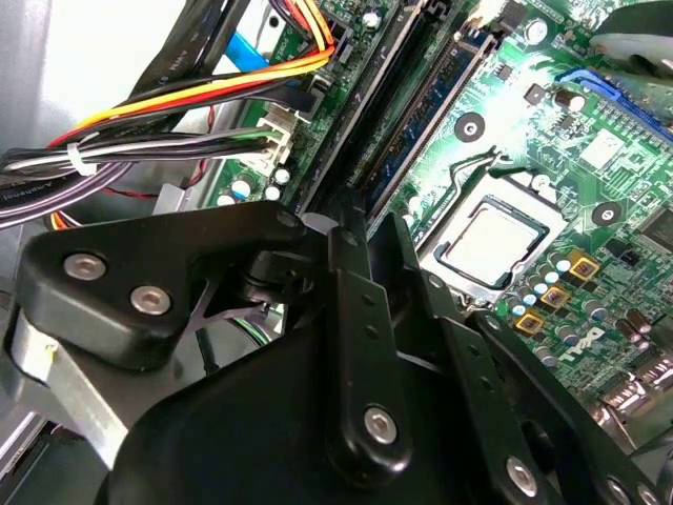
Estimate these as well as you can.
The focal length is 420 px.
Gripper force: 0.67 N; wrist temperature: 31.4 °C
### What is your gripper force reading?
0.67 N

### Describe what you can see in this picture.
A black robotic gripper reaches over a green circuit board with slots, a square metal-framed processor socket and bundles of coloured wires inside a metal case.

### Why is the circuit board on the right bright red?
It isn't red; it's green.

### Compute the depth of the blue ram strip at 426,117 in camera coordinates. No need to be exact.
15cm

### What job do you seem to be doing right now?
I seem to be working on the inside of a computer, with my gripper near the memory slots.

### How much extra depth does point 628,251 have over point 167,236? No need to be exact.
10cm

